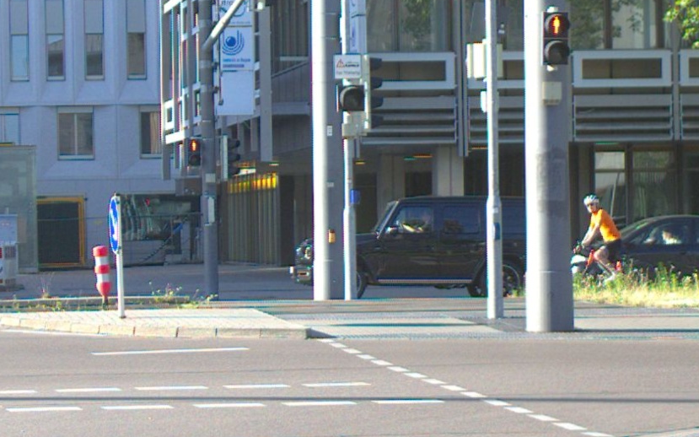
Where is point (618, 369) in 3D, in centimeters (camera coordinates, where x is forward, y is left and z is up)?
(2462, -228, -128)

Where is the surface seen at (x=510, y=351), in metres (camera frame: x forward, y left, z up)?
(26.83, -1.49, -1.22)

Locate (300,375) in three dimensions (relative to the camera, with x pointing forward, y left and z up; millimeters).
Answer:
(24327, 413, -1314)

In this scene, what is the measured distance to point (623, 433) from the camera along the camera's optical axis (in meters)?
19.3

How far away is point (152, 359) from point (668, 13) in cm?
4369

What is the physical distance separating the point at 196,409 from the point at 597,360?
5.73 metres

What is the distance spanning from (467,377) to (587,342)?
13.6 feet

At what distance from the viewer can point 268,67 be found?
2636 inches

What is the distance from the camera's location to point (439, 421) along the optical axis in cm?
1966

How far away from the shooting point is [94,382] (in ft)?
77.3

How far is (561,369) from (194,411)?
5061 millimetres

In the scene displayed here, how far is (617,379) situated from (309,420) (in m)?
4.71

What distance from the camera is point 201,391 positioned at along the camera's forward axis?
22.6 metres

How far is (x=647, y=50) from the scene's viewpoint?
6664 centimetres

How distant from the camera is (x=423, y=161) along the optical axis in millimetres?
74921

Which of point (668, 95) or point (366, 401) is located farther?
point (668, 95)

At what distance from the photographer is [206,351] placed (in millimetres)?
26867

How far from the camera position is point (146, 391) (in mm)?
22760

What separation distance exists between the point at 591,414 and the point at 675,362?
210 inches
